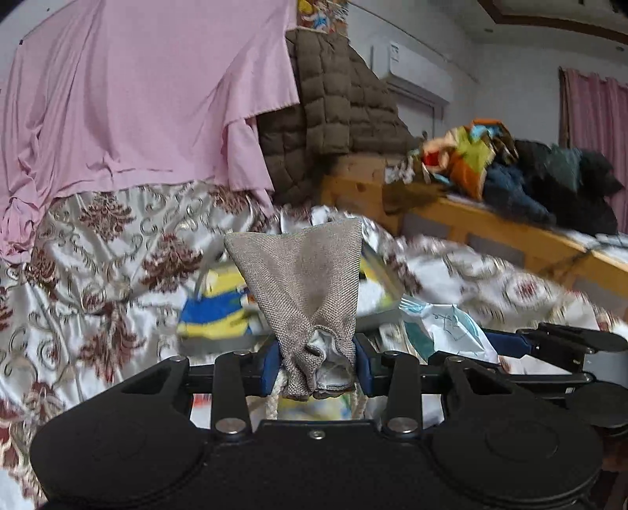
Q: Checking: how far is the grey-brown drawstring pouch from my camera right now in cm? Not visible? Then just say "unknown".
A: Around 17.6 cm.
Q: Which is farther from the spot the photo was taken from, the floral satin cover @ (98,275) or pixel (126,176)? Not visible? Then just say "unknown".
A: Pixel (126,176).
